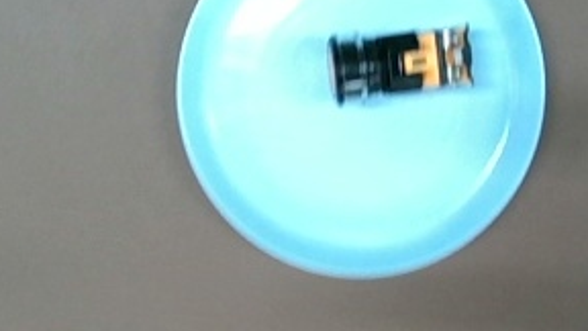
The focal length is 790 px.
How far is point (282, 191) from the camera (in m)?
0.426
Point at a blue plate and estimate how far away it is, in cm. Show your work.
Location: (346, 199)
Opposite edges: (176, 88), (544, 88)
Apparent size = 544 - 176 = 368 px
True size: about 18.7 cm
Distance from the camera = focal length * true size / apparent size = 790 * 18.7 / 368 = 40.1 cm
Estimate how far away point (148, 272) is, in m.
0.445
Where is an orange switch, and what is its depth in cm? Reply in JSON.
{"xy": [403, 66], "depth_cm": 37.5}
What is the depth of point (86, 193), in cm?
43.3
